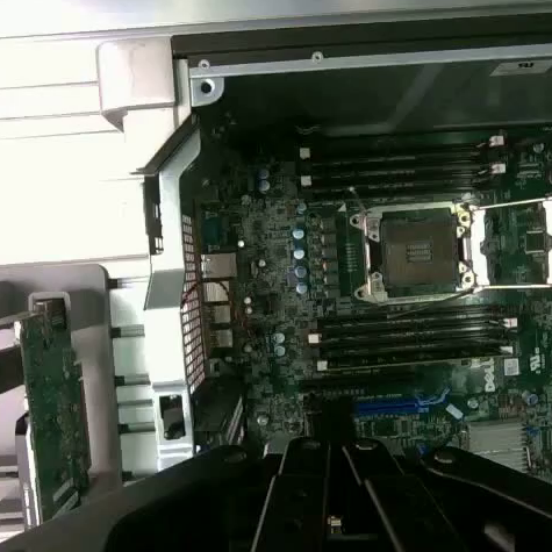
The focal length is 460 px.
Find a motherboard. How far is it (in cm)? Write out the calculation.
Position in the image: (402, 284)
Edges: (399, 136), (408, 451)
Apparent size = sqrt((408 - 399)^2 + (451 - 136)^2) = 315 px
Physical size: about 24.3 cm
Distance = focal length * physical size / apparent size = 460 * 24.3 / 315 = 35.5 cm
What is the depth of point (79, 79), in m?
0.361
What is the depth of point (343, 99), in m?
0.267
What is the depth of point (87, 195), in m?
0.365
